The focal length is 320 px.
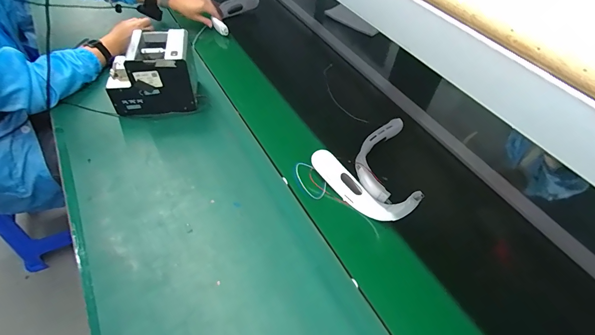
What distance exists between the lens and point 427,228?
145.1 cm

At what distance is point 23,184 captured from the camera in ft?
2.871

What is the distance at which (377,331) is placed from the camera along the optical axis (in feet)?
1.680

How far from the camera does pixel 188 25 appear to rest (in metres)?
1.049

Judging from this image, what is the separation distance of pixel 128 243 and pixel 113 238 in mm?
32

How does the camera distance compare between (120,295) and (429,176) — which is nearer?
(120,295)

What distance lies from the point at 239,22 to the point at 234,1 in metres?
0.086

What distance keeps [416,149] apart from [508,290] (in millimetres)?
647

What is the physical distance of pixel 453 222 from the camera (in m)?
1.389

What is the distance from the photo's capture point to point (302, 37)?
123.9 cm

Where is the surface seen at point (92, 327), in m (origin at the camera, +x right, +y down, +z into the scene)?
(-0.306, 0.238, 0.481)

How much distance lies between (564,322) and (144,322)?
4.264 ft

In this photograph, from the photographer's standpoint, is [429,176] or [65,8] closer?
[65,8]

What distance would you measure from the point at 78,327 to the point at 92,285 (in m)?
0.876

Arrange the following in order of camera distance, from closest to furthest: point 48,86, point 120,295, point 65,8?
1. point 120,295
2. point 48,86
3. point 65,8

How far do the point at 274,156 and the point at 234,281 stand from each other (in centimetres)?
69.8

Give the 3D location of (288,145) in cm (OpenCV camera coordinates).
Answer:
(-3.3, -8.1, 119.5)

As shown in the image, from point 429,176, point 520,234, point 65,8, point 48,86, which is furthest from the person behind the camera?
point 429,176

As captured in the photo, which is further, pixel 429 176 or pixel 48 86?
pixel 429 176

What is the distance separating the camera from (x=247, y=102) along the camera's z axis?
1.121 m

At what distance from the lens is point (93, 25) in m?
0.996

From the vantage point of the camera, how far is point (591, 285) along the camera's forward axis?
1.046m

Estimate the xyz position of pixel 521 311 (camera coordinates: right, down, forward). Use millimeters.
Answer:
(824, 531, 1187)
